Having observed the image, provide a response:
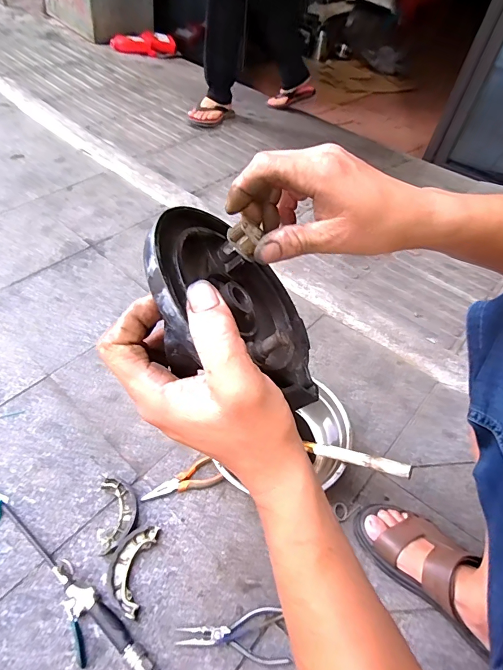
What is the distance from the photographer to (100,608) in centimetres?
53.1

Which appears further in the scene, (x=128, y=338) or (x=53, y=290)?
(x=53, y=290)

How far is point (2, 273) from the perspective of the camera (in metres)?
0.947

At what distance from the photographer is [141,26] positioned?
2044mm

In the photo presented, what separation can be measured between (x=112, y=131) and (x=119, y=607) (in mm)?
1476

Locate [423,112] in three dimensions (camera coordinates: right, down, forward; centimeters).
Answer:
(98.7, -128.0, 220.6)

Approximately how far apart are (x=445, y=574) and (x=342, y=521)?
0.533ft

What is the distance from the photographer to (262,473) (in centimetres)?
21.7

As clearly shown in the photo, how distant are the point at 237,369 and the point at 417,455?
660 millimetres

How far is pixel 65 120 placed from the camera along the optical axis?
139.9cm

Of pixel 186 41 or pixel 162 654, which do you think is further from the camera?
pixel 186 41

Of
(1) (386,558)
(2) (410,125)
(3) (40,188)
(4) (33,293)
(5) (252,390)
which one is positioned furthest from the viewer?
(2) (410,125)

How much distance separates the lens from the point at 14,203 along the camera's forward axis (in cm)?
112.0

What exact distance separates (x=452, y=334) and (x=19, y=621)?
3.254ft

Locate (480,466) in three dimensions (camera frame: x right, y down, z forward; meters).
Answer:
(0.234, 0.135, 0.392)

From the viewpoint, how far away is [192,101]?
5.348 ft

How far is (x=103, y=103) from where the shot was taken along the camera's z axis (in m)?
1.562

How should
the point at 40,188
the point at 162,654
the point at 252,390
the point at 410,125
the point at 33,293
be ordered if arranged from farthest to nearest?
the point at 410,125
the point at 40,188
the point at 33,293
the point at 162,654
the point at 252,390

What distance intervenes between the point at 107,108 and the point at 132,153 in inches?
14.20

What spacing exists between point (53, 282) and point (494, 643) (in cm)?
101.9

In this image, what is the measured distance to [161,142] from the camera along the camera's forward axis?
4.653ft

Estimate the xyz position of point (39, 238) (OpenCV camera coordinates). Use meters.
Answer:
(-0.575, -0.261, 1.039)

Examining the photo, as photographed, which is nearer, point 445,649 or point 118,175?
point 445,649
